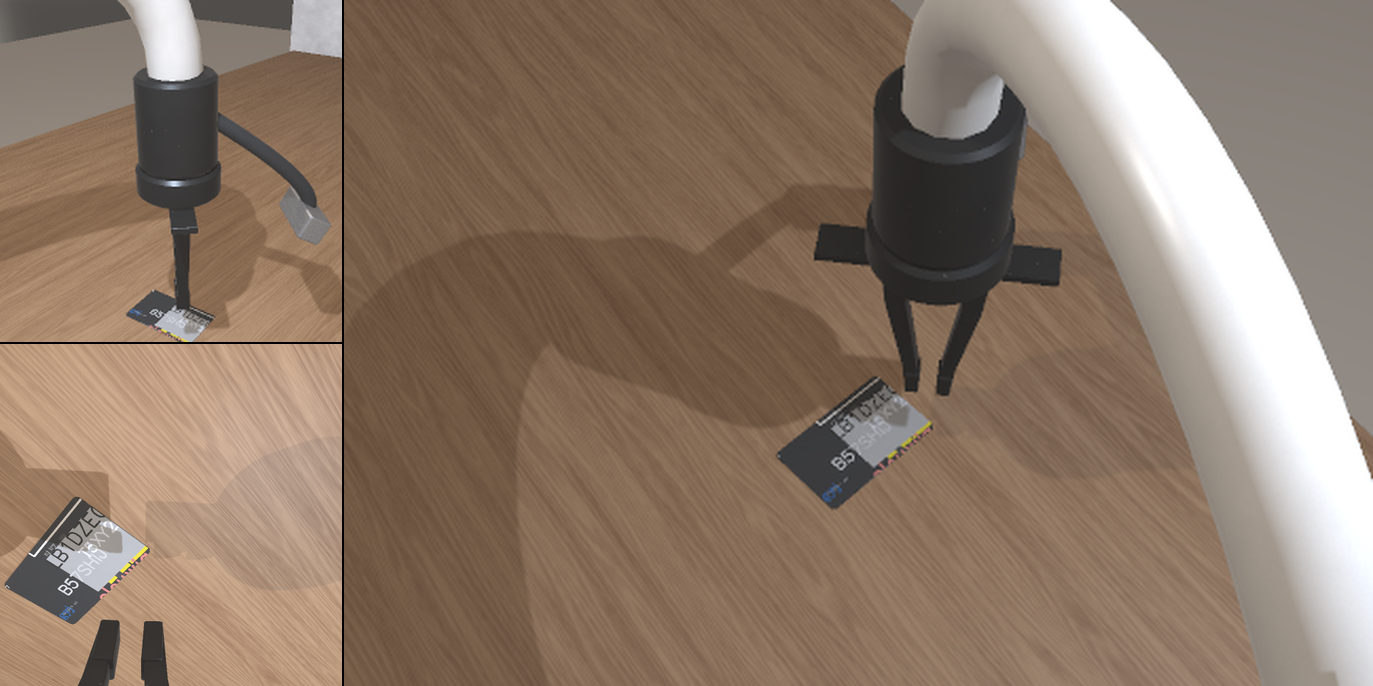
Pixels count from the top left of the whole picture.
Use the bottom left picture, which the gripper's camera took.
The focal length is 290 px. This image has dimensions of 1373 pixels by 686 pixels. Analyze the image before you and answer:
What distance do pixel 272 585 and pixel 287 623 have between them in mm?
37

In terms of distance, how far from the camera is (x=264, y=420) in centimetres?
13.6

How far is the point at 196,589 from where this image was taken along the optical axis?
18.5 centimetres

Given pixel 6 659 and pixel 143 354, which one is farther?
pixel 6 659

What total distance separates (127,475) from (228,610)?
0.114m

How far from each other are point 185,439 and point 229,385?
0.031m

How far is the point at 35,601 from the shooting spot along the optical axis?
19.0cm

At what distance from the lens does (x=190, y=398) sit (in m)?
0.132

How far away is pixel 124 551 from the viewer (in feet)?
0.559

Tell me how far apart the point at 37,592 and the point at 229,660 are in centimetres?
14.7

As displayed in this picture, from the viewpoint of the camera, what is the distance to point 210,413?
13.4cm

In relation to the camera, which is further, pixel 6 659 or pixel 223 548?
pixel 6 659

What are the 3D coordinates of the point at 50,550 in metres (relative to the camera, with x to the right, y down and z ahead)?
(-0.072, 0.022, 0.170)

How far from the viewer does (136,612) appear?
19.5cm

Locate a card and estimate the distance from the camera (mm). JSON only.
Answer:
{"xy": [76, 562], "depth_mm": 174}

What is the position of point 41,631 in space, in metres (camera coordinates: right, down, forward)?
(-0.093, 0.083, 0.204)

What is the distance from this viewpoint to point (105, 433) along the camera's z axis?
13.9 cm
